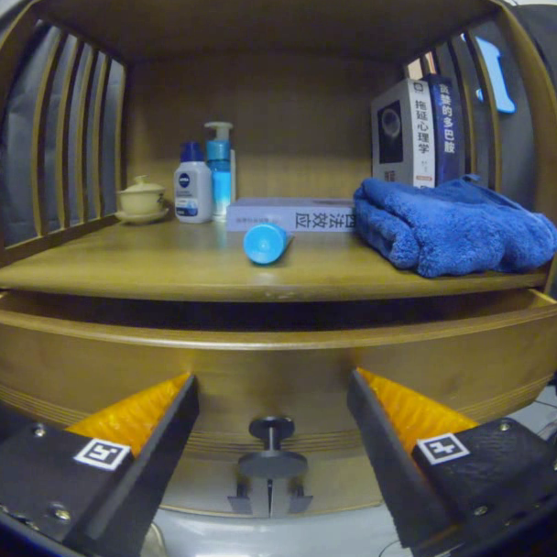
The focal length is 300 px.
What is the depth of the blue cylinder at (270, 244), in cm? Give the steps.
Physical span ≈ 3.4 cm
Edge pixels: (243, 244), (288, 244)
Span in the image = 288 - 243 = 45 px
Depth = focal length · physical span / span in the image = 300 · 3.4 / 45 = 22.7 cm
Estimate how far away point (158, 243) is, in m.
0.315
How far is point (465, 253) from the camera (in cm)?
18.7
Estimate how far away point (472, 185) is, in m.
0.294
